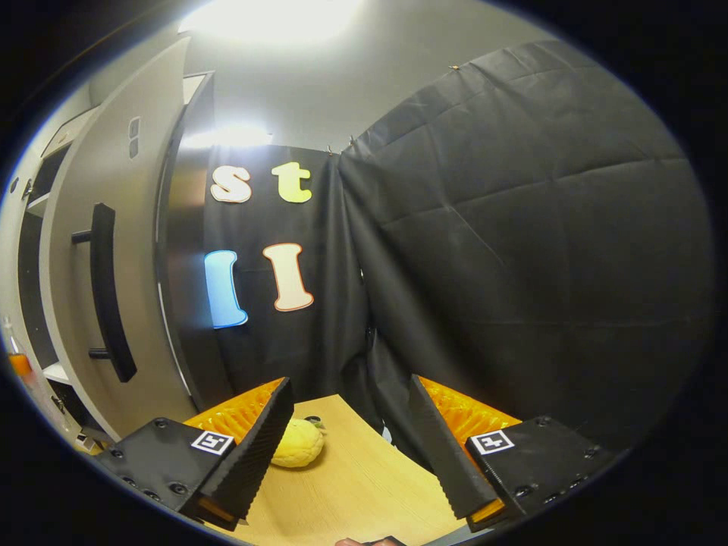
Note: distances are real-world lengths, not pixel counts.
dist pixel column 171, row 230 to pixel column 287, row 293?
68 centimeters
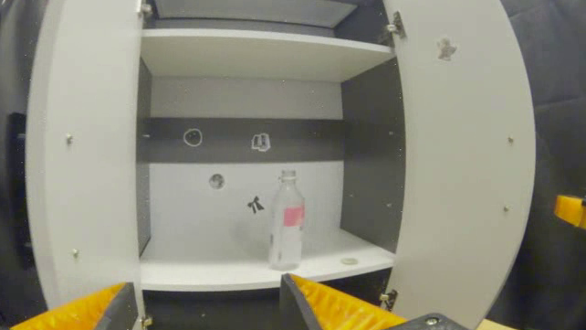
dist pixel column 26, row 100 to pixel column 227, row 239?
79 centimeters
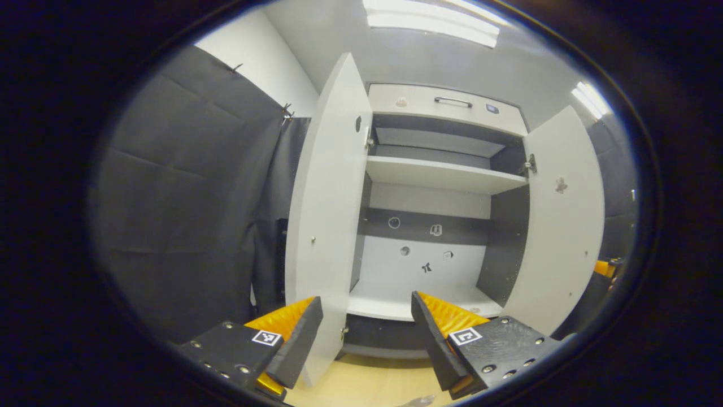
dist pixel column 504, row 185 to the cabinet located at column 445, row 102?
36 centimeters
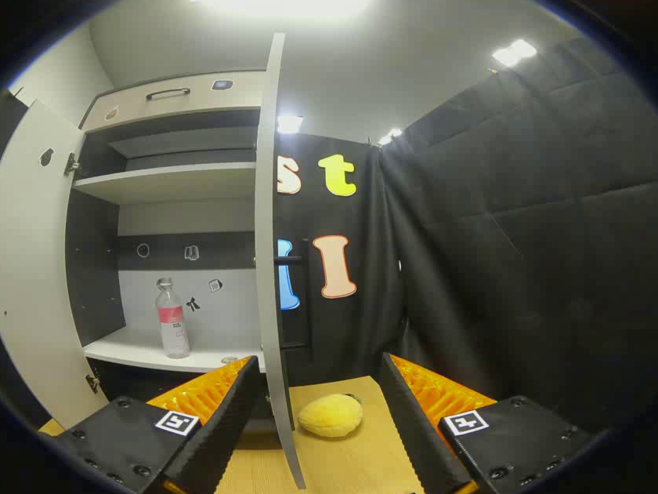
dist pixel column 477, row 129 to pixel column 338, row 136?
91 centimeters
